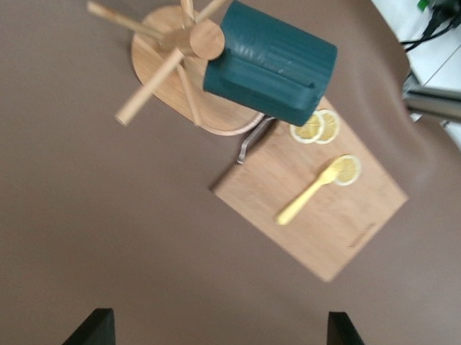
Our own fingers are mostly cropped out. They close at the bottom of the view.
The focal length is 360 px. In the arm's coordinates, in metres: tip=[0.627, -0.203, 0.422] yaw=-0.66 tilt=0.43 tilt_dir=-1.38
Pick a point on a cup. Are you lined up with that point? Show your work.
Cup: pixel (269, 62)
Where the gripper would land: (144, 142)
Error right in the image ≈ 0.078 m
Error up in the image ≈ 0.113 m
Image right, in the arm's axes = (cos(yaw), sin(yaw)) = (cos(-0.66), sin(-0.66)) = (0.790, -0.613)
Image up, in the arm's axes = (-sin(yaw), cos(yaw)) = (0.613, 0.790)
Move = error right · image right + error up · image up = 0.078 · (0.790, -0.613) + 0.113 · (0.613, 0.790) = (0.131, 0.041) m
Target = tip + move = (0.627, -0.203) + (0.131, 0.041) = (0.758, -0.162) m
Length of the move = √(0.131² + 0.041²) = 0.137 m
Lined up (within 0.02 m)? 0.137 ≥ 0.02, so no
